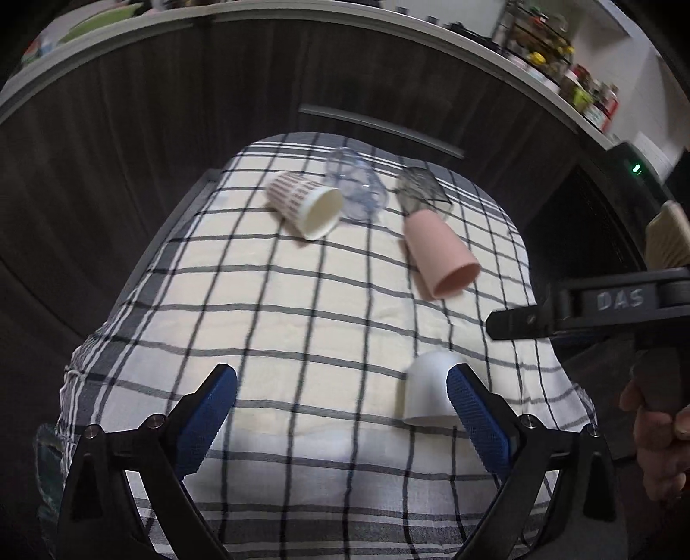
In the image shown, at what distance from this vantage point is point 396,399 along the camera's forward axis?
252 mm

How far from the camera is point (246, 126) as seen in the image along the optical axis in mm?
796

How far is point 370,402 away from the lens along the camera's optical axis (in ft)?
0.805

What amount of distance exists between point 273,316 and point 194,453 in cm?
21.1

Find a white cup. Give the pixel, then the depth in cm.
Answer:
(427, 390), 21.0 cm

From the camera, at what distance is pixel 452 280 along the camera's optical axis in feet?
1.106

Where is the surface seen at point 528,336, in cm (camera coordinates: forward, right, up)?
(11.9, 10.3, -2.4)

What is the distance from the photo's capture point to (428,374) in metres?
0.220

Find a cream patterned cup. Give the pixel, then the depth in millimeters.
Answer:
[306, 205], 290 millimeters

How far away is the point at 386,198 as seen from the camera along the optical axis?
1.149 ft

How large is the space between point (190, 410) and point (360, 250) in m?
0.302

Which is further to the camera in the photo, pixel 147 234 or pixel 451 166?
pixel 451 166

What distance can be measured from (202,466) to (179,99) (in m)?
0.964

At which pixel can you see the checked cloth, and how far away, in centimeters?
[302, 302], 29.0 centimeters

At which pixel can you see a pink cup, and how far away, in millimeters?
[440,256], 295 millimeters

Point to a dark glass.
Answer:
(421, 190)

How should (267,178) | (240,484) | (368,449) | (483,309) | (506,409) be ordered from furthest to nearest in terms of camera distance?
(267,178) > (483,309) > (368,449) > (240,484) > (506,409)

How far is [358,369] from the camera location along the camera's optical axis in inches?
10.31

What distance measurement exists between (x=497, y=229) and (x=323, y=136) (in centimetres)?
41.2

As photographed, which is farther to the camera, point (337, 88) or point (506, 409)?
point (337, 88)

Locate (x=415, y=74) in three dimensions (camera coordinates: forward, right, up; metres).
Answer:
(0.571, 0.219, 0.655)

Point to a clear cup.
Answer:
(356, 188)

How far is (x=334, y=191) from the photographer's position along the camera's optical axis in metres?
0.303
